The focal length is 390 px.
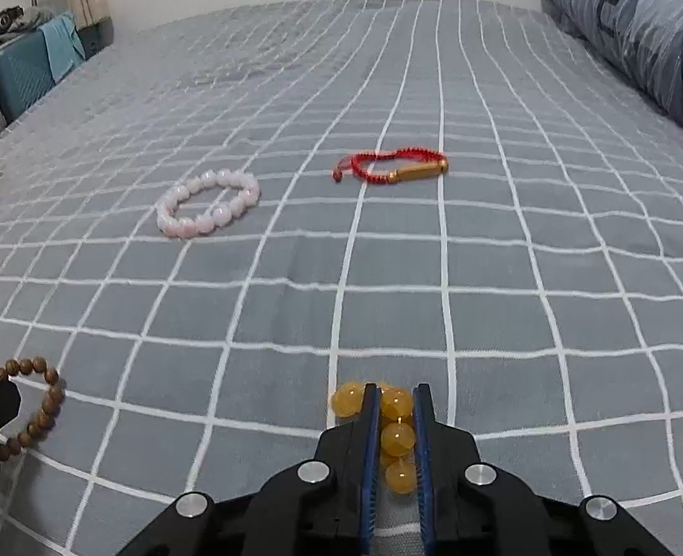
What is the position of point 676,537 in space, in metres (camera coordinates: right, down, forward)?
(0.120, 0.097, 0.079)

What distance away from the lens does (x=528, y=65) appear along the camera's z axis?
0.555 metres

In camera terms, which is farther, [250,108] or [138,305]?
[250,108]

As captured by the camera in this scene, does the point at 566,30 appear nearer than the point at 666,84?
No

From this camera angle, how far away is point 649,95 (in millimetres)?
482

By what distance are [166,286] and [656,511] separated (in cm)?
25.1

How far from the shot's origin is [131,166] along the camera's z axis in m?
0.332

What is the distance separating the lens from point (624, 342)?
146 mm

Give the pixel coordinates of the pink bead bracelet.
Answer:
[208,204]

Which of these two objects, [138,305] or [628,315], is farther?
[138,305]

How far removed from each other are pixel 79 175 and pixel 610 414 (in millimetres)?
480

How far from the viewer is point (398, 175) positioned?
0.819 ft

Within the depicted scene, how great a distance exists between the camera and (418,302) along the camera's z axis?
0.582ft

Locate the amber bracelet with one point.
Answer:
(397,438)

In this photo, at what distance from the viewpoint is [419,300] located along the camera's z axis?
0.178 m

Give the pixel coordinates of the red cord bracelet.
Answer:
(391, 168)

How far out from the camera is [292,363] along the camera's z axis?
160 millimetres

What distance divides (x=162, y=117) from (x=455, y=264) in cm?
44.0

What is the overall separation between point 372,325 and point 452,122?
0.253 meters

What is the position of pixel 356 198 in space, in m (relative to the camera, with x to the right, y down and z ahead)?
(0.009, -0.050, 0.241)

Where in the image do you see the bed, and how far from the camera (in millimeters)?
(518, 282), 180 millimeters
